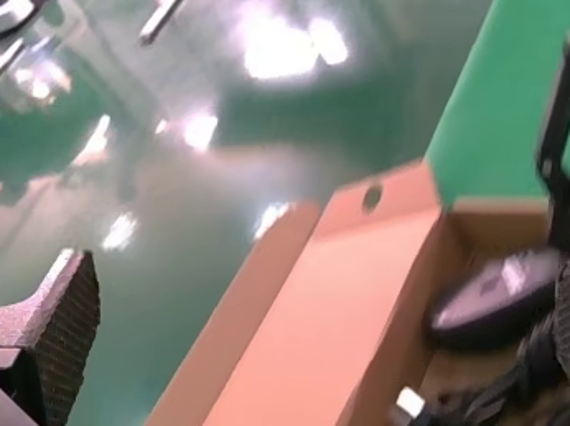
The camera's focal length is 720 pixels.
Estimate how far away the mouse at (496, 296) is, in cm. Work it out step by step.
Physical span ≈ 5.2 cm
Opposite edges: (475, 271), (523, 330)
Apparent span = √((523 − 475)² + (330 − 271)²) = 76 px
Depth = focal length × physical span / apparent span = 720 × 5.2 / 76 = 49.3 cm
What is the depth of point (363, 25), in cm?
250.1
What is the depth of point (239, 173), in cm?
227.4
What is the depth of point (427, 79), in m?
2.091
